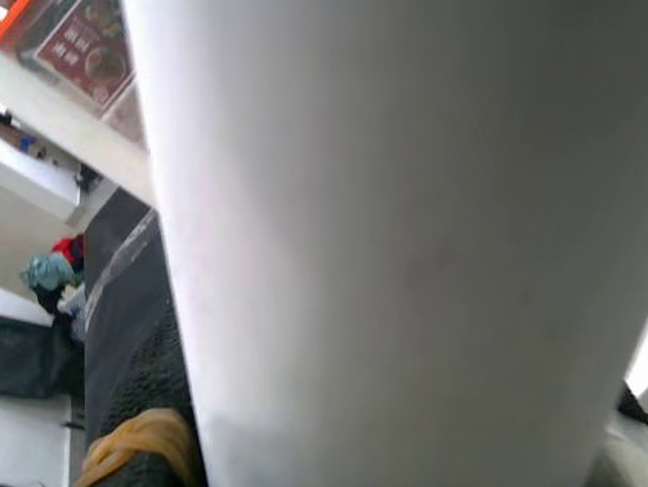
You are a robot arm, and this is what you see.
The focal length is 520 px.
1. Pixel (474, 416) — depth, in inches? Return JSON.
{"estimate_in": 2.5}
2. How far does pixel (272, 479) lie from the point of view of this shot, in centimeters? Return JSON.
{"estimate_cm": 6.7}
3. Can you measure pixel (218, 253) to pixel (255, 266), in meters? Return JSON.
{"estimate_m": 0.005}
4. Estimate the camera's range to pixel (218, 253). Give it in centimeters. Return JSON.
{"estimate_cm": 6.1}
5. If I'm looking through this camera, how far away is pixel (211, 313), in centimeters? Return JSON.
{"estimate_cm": 6.4}
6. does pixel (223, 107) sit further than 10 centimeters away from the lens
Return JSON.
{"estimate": false}
